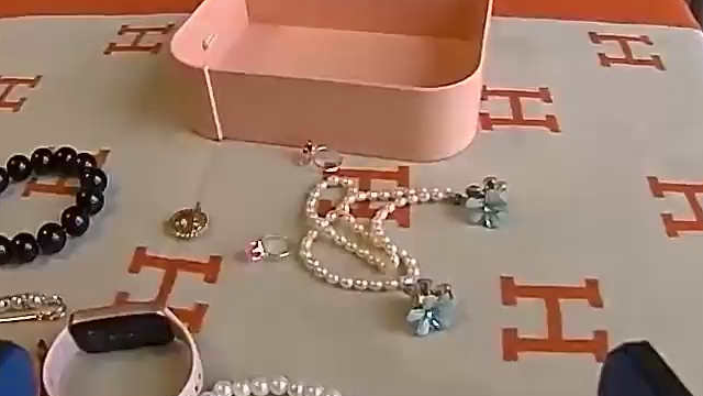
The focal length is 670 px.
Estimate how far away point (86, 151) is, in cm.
38.5
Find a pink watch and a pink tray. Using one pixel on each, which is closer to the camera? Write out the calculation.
Pink watch: pixel (110, 327), depth ≈ 26.3 cm
Pink tray: pixel (367, 64), depth ≈ 42.6 cm
Compare the depths: 26.3 < 42.6
Answer: pink watch
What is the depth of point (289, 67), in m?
0.428
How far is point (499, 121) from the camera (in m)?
0.374
